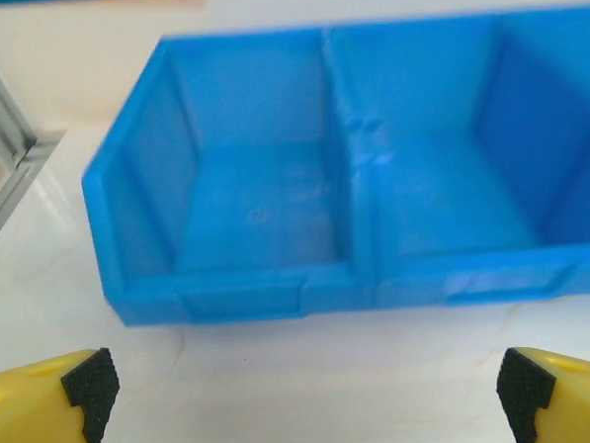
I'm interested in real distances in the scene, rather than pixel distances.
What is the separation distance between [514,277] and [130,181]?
0.773ft

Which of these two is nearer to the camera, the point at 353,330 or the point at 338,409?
the point at 338,409

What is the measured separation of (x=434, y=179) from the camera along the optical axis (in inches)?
13.60

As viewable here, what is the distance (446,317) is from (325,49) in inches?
8.61

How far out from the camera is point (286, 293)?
22.2 cm

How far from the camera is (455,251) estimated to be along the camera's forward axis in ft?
0.94

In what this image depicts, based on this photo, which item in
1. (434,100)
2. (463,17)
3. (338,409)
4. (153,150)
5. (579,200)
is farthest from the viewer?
(434,100)

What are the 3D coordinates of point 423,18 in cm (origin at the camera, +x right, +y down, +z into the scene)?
(11.1, -17.6, 33.5)

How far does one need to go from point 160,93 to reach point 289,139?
0.14 metres

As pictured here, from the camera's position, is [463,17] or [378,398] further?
[463,17]

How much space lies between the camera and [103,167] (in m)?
0.21

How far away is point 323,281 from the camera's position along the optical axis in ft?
0.71

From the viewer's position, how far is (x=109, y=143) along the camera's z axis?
0.745 ft

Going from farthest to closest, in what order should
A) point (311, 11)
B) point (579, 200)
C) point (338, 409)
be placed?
1. point (311, 11)
2. point (579, 200)
3. point (338, 409)

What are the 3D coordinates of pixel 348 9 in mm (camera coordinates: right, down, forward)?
(58, -231, 421)

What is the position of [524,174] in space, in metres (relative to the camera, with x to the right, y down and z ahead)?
(0.178, -0.037, 0.299)

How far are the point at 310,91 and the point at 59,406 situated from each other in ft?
1.12

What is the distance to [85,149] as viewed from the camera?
0.43 m

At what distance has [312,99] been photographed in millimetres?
375

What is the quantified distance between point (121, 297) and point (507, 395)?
0.19 m

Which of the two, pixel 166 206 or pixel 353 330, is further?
pixel 166 206

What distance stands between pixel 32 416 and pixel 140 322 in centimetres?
17.7

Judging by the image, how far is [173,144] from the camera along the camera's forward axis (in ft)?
1.06
